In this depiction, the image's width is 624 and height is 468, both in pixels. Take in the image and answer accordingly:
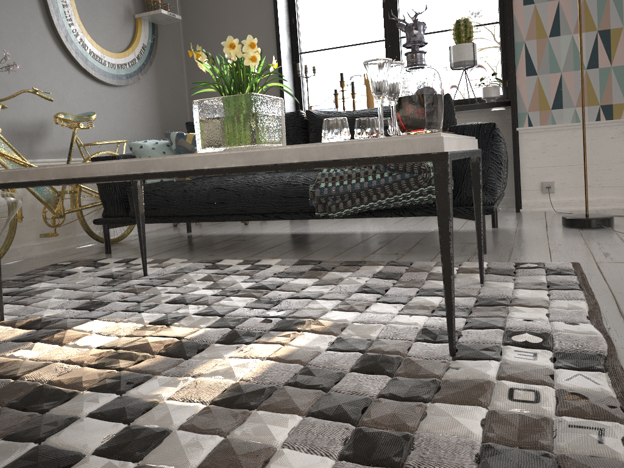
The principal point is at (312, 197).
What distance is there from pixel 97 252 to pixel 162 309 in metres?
1.75

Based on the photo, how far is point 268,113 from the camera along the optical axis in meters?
1.69

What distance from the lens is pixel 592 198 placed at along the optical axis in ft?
12.1

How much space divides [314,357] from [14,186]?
107cm

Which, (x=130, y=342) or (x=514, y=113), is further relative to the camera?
(x=514, y=113)

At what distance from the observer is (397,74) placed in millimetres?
1560

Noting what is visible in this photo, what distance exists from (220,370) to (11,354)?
0.62 m

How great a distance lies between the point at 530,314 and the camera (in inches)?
56.2

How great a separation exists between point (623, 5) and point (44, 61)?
3.76 m

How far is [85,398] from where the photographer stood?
1.08 meters

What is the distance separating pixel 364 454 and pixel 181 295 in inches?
48.8

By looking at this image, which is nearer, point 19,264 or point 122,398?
point 122,398

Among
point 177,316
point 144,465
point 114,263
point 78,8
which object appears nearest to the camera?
point 144,465

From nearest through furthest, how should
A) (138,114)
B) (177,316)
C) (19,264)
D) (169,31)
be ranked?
(177,316) < (19,264) < (138,114) < (169,31)

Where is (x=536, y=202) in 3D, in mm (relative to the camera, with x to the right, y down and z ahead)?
(1584, 39, 3804)

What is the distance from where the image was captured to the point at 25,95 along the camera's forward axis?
3319 millimetres

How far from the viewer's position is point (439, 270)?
2037mm

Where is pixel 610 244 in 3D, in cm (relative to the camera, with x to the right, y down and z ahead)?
(134, 21, 242)

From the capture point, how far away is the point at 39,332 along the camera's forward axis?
5.20ft

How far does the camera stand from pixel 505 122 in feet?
13.5

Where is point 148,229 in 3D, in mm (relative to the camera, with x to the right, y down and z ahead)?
(-1296, 257, 4285)

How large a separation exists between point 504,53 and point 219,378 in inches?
141

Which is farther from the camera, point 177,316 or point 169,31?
point 169,31
